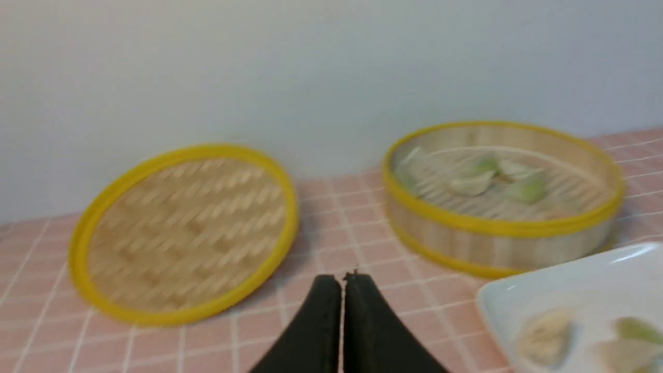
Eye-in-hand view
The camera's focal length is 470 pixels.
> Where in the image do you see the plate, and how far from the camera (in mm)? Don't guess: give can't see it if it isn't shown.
549,284, 435 mm
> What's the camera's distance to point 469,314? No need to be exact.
426 mm
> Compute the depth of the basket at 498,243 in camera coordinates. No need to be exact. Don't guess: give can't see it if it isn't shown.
439 mm
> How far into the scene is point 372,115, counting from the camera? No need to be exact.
639 mm
